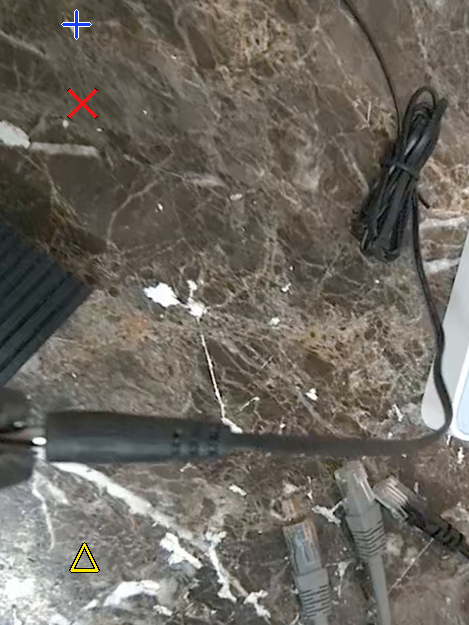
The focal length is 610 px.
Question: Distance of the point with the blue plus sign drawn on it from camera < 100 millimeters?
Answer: No

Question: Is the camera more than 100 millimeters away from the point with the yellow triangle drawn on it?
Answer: Yes

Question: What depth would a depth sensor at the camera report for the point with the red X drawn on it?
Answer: About 225 millimeters

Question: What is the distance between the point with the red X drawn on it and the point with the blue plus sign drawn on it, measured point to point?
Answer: About 23 millimeters

